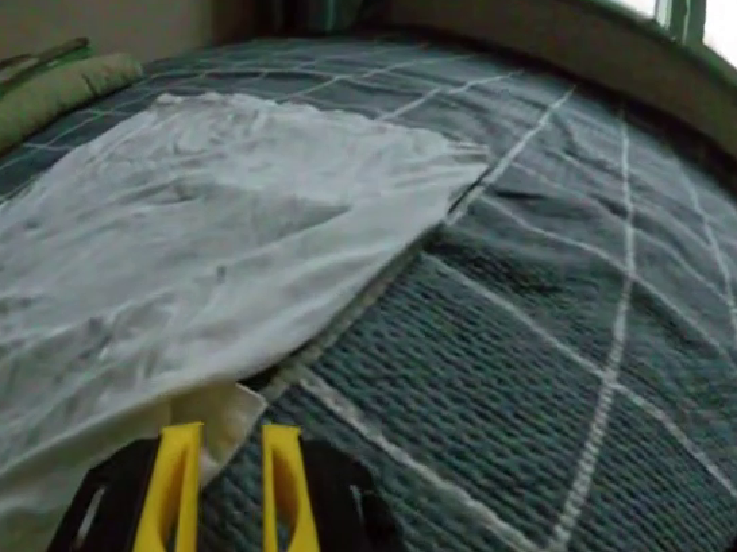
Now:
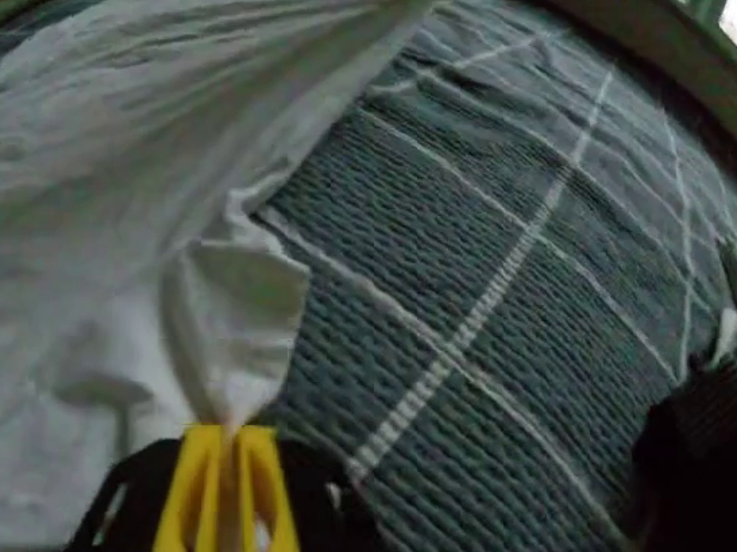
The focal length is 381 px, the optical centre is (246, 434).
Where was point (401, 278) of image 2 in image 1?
[494, 480]
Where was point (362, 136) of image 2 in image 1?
[430, 292]
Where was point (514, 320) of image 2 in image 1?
[604, 503]
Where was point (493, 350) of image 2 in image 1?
[586, 547]
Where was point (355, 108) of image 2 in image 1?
[416, 251]
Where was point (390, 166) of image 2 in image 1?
[465, 328]
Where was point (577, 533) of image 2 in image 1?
out of view
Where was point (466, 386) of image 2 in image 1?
out of view
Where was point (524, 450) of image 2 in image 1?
out of view
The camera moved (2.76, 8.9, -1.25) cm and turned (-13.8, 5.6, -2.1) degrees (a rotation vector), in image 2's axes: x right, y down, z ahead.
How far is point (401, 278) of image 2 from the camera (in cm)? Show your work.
Match in image 1: (494, 480)
Lens distortion: too large to triangulate
Depth: about 23.9 cm
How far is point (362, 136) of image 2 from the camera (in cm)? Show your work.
Match in image 1: (430, 292)
Lens distortion: too large to triangulate
Depth: about 27.8 cm
